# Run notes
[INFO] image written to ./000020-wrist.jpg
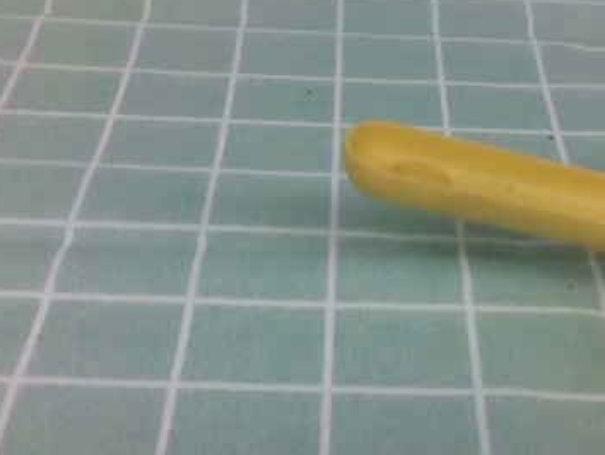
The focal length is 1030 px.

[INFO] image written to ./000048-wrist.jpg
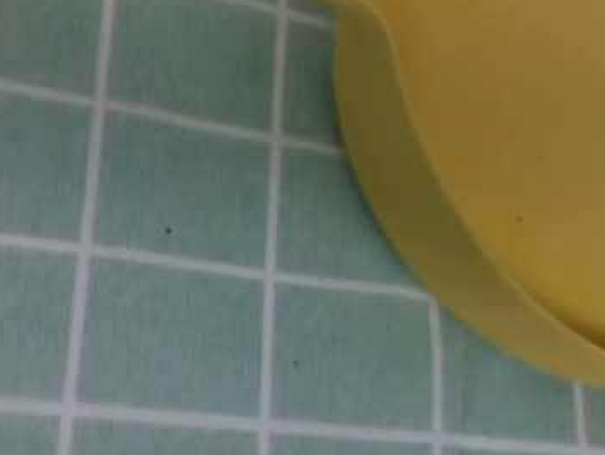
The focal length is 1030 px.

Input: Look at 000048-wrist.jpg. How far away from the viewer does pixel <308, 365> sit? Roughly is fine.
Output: It's roughly 29 cm from the lens.
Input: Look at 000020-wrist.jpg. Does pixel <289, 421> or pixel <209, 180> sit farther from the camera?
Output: Probably pixel <209, 180>.
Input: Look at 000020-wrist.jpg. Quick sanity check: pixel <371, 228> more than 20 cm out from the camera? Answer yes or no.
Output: Yes
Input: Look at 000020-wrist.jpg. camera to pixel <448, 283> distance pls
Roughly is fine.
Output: I'd estimate 40 cm.
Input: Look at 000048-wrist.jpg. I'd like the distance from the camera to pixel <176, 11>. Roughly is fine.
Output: Depth: 32 cm.
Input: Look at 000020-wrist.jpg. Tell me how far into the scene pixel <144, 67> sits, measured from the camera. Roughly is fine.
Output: 53 cm from the camera.
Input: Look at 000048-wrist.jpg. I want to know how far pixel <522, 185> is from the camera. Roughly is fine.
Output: I'd estimate 33 cm.
